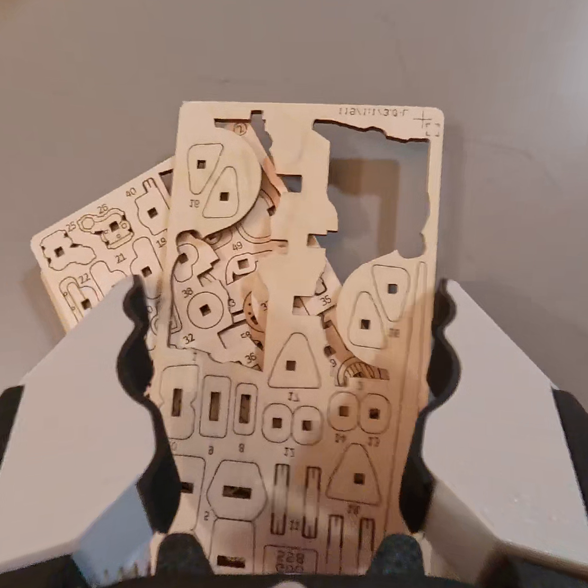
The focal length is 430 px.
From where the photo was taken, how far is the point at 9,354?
0.538ft

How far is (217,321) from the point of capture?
0.475ft

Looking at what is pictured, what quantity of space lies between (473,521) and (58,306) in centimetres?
14.8

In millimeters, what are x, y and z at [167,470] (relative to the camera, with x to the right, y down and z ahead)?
(-22, 31, 73)

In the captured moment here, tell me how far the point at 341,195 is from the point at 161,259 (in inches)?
2.71

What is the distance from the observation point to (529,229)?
0.152m

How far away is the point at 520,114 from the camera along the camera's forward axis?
0.519 ft

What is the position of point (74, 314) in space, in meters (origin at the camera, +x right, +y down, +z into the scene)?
(-0.077, 0.008, 0.150)

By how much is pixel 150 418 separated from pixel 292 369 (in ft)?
0.219

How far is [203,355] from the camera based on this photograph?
0.143 meters

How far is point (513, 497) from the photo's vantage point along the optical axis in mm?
65

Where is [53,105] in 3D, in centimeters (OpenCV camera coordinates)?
(-9.6, -7.4, 17.6)

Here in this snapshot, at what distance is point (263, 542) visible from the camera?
13.3 centimetres

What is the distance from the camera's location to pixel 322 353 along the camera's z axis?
0.140 metres

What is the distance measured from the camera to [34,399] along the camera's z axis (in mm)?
83
